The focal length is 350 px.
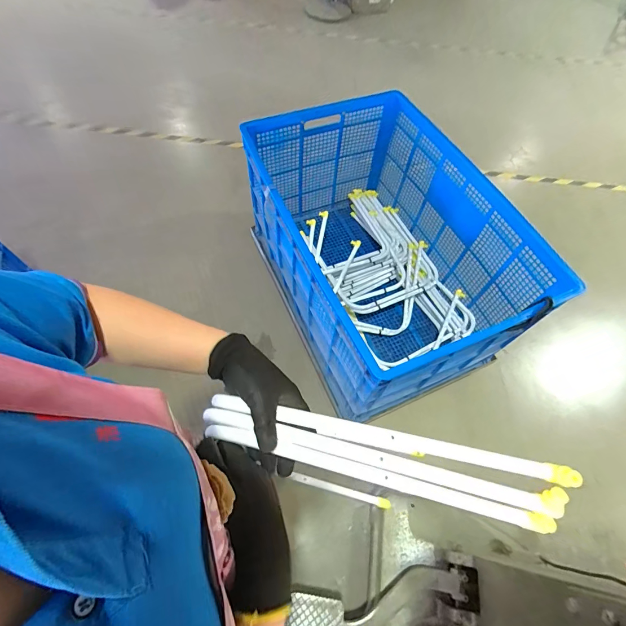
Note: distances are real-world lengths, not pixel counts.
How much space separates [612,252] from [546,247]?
51.53 inches

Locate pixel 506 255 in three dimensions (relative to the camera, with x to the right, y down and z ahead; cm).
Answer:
(67.7, -20.1, 122.6)

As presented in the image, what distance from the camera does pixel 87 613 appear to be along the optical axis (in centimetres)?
16.3

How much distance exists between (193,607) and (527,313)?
99.2cm

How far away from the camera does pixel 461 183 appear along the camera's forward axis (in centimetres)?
131.0

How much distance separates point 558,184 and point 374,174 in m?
1.31

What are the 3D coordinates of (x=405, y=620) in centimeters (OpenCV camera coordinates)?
(28.2, 94.0, 107.1)

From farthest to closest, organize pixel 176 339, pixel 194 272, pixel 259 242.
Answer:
pixel 194 272 → pixel 259 242 → pixel 176 339

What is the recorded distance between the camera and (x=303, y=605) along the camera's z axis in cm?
102.6

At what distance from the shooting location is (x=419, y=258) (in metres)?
1.60

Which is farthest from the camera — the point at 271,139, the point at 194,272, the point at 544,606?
the point at 194,272

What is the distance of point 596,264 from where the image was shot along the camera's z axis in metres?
1.92

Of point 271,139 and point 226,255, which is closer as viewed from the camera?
point 271,139

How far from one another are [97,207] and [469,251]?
6.663 ft

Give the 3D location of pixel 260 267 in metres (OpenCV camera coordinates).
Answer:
(-0.281, -0.245, 1.865)

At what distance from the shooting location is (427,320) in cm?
149.3

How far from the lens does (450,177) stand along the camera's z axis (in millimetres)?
1370

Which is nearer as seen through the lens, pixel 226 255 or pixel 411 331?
pixel 411 331

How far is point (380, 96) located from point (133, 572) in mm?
1628

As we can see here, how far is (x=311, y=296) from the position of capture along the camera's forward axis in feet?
3.58

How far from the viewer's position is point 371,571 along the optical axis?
1.16 m

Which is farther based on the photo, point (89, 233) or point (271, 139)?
point (89, 233)

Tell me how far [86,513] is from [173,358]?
23.1 centimetres
